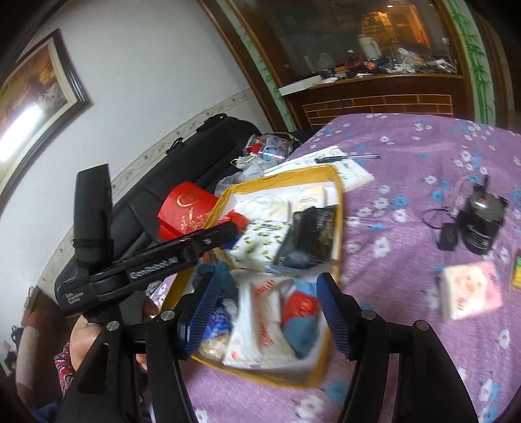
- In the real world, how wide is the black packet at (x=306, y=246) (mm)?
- 53 mm
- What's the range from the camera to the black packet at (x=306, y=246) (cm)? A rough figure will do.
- 20 cm
